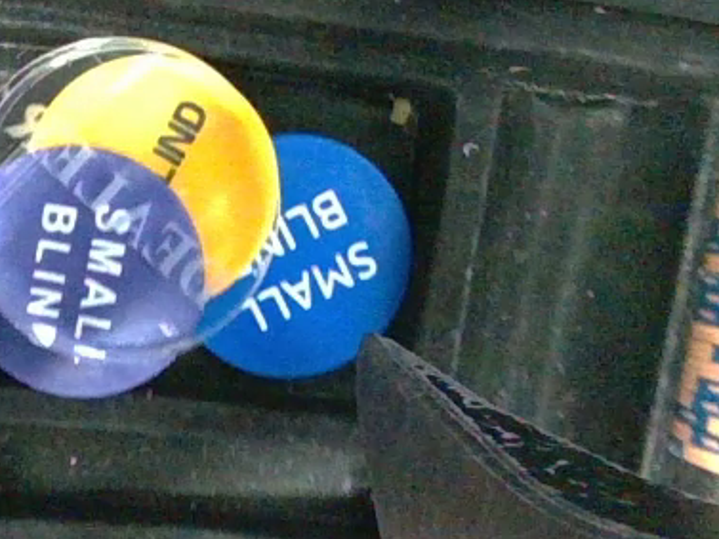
Query: Would the surface at (658, 98) be farther from the viewpoint than the surface at (73, 136)? Answer yes or no.
Result: yes
Query: Where along the depth axis is the surface at (388, 195), counting from the camera? (in centimeters) Tell me briefly.
Result: About 16.7cm.
Query: Work out how far the surface at (658, 98) is from the surface at (172, 219). (in centimeters) Tell me briefly.
Result: Roughly 9.7cm in a straight line.
Query: In this picture, how far from the camera is the surface at (618, 12)? (in centimeters) Tell me briefly.
Result: Estimated at 14.5cm.
Query: Find the distance between the surface at (2, 399) and the camera. (in centimeters) Tell me briefly.
Result: Roughly 14.9cm.
Query: Measure the straight-line distance from the surface at (2, 399) to the surface at (618, 12). (in centimeters) Answer in a sentence.
Result: The distance is about 12.8cm.
Query: In three-dimensional space, how far apart are the surface at (73, 136) and the surface at (281, 124)? (in centimeters) Tell me briefly.
Result: roughly 4.4cm
